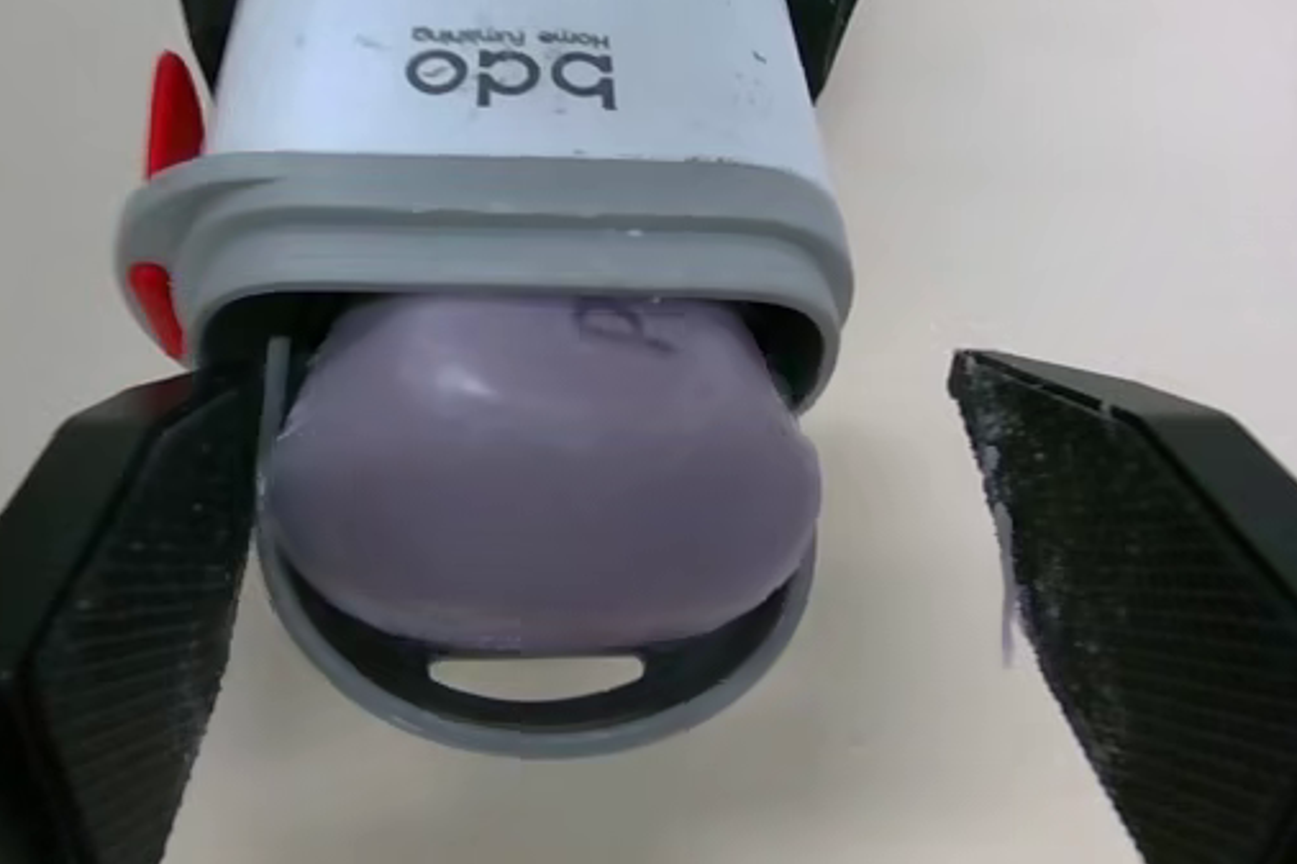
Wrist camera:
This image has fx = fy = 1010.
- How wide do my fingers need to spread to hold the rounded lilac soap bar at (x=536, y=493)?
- 3.1 cm
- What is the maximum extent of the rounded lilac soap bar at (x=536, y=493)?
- 4.7 cm
